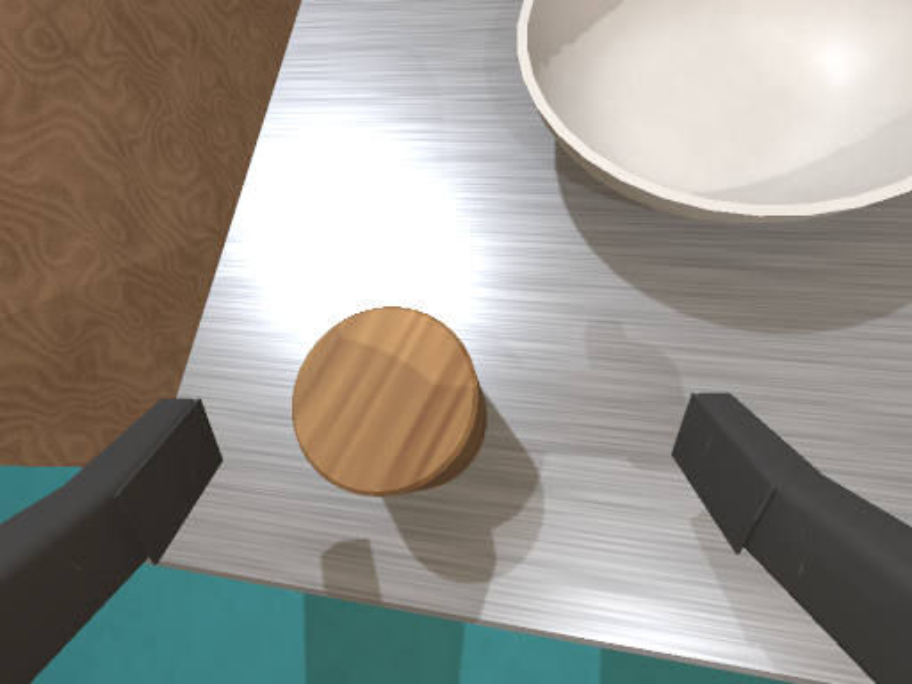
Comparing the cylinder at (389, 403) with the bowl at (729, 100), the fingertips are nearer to the cylinder.
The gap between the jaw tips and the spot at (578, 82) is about 0.13 meters.
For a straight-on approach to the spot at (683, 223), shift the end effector 0.08 meters to the right and 0.03 meters up.
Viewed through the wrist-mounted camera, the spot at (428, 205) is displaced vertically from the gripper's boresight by 0.03 meters up.
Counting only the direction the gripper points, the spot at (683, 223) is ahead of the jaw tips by 0.07 meters.
